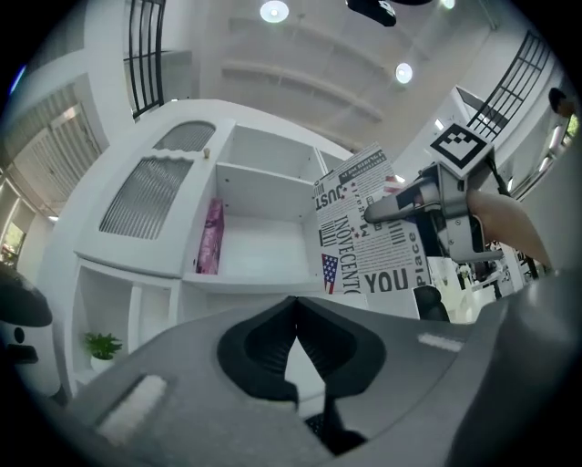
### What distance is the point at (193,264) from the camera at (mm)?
264 millimetres

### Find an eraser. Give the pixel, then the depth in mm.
not in frame

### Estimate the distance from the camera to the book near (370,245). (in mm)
193 millimetres

